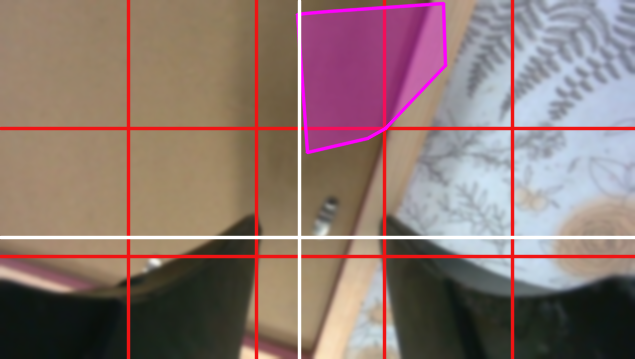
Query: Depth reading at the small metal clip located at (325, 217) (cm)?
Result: It's about 16.8 cm away.
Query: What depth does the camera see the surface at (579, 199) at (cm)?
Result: I'd estimate 15.5 cm.
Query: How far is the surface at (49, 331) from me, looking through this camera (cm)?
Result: Around 3.9 cm.
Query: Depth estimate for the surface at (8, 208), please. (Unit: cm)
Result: The surface at (8, 208) sits about 19.7 cm away.
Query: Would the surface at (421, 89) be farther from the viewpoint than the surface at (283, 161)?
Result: no
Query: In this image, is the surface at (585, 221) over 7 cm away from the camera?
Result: yes
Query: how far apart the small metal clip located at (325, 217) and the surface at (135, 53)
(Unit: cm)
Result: Around 12.4 cm, point to point.
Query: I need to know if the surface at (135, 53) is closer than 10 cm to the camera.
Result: no
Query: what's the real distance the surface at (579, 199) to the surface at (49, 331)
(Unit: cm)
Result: Just about 19.7 cm.
